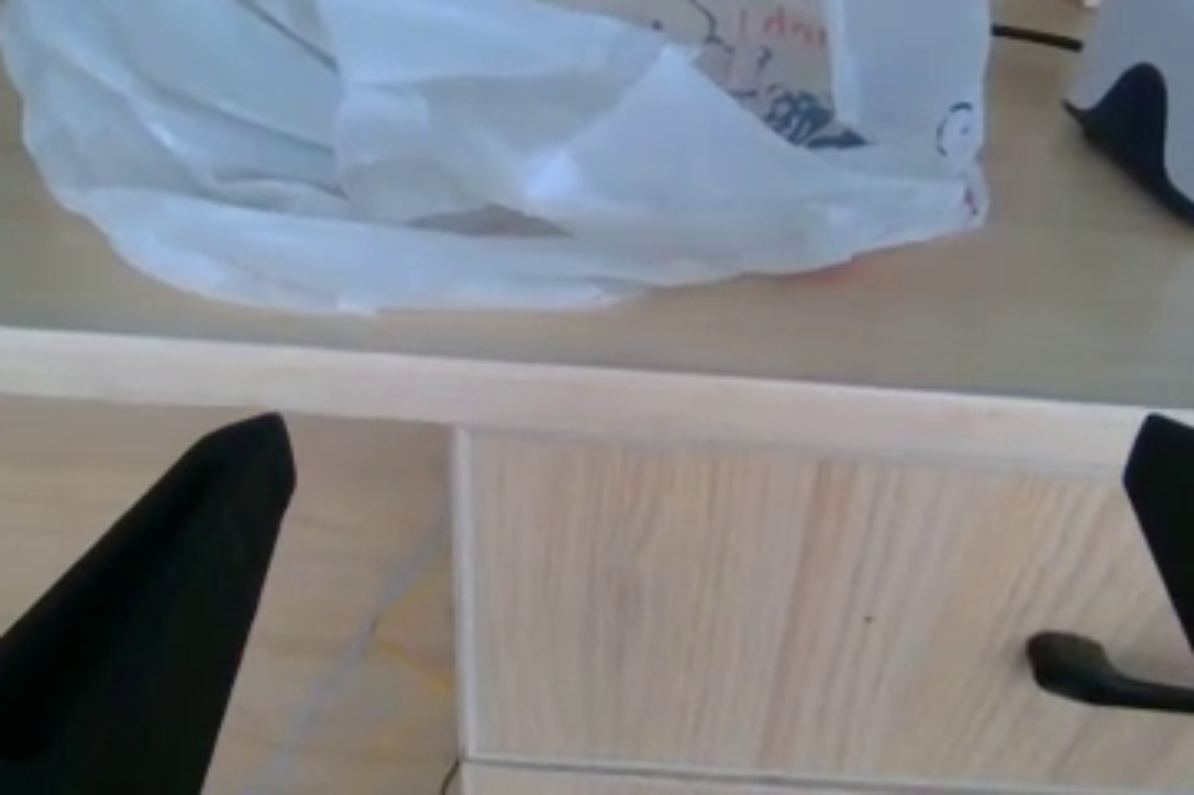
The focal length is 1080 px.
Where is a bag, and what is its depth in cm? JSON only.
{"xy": [479, 94], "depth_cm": 17.4}
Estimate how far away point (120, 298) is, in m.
0.261
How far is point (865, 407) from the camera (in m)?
0.252
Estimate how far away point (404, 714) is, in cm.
103.0
